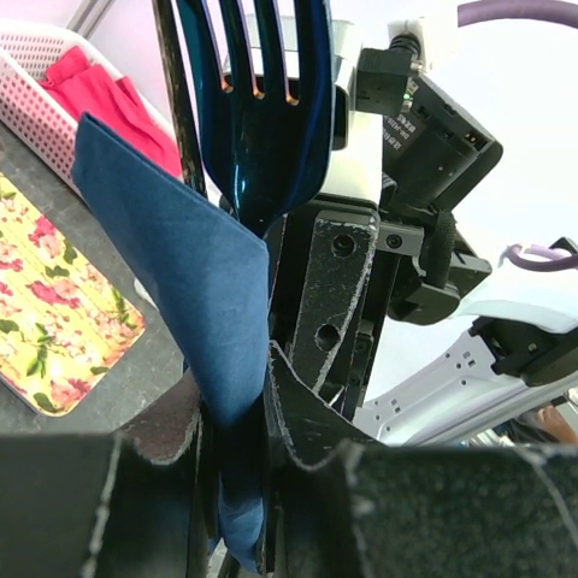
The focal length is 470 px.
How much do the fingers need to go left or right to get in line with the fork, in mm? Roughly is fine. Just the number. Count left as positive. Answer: -6
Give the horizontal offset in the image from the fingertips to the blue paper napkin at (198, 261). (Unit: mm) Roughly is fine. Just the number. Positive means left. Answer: +7
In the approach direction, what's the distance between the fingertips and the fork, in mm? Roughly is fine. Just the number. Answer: 18
